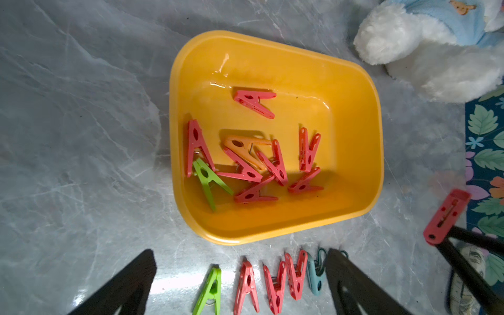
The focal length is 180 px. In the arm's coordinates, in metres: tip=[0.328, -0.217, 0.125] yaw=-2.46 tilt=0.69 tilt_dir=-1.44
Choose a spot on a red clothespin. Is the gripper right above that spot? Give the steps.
Red clothespin: at (446, 215)
Spot straight below the gripper: (219, 232)
Gap right in the picture ≈ 0.178 m
Gap up in the picture ≈ 0.010 m
Picture right, in the arm's axes = (cos(yaw), sin(yaw)) = (cos(-2.46), sin(-2.46)) = (-0.777, -0.630)
Picture up, in the arm's axes = (-sin(yaw), cos(yaw)) = (0.630, -0.777)
Move = gap right · picture right + gap up · picture up = 0.178 · (-0.777, -0.630) + 0.010 · (0.630, -0.777) = (-0.132, -0.120) m
Goal = tip + move = (0.328, -0.217) + (-0.132, -0.120) = (0.196, -0.337) m
Distance to move = √((-0.132)² + (-0.120)²) = 0.178 m
Lined up (within 0.02 m)? 0.178 ≥ 0.02, so no
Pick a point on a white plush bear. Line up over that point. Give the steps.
White plush bear: at (425, 41)
Spot straight below the gripper: (219, 232)
Gap right in the picture ≈ 0.318 m
Gap up in the picture ≈ 0.236 m
Picture right, in the arm's axes = (cos(yaw), sin(yaw)) = (cos(-2.46), sin(-2.46)) = (-0.777, -0.630)
Picture up, in the arm's axes = (-sin(yaw), cos(yaw)) = (0.630, -0.777)
Move = gap right · picture right + gap up · picture up = 0.318 · (-0.777, -0.630) + 0.236 · (0.630, -0.777) = (-0.098, -0.384) m
Goal = tip + move = (0.328, -0.217) + (-0.098, -0.384) = (0.230, -0.601) m
Distance to move = √((-0.098)² + (-0.384)²) = 0.396 m
Lined up already (within 0.02 m)? 0.396 ≥ 0.02, so no
